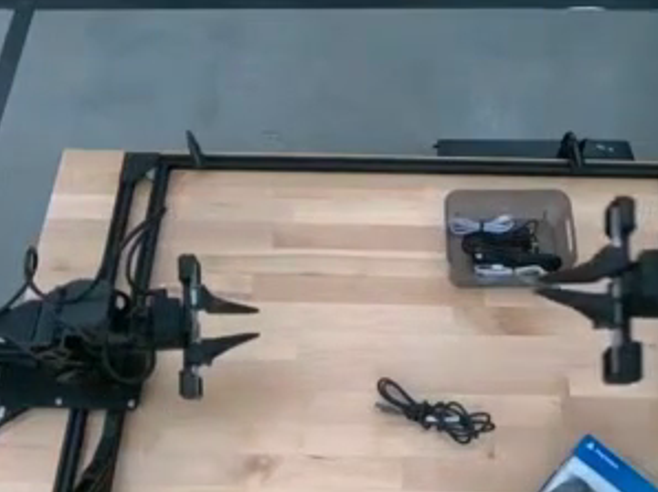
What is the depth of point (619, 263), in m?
0.686
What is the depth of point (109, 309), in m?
0.800
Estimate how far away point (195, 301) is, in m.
0.899
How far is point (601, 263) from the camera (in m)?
0.685
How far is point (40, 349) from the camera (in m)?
0.855
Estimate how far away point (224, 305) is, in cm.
89.8
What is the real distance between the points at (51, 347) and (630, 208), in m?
0.679
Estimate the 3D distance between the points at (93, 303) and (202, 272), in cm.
17.0
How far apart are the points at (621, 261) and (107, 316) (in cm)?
56.5
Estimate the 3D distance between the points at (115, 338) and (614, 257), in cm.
59.4
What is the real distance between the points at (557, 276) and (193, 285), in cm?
47.3
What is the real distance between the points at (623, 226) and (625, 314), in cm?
8.6
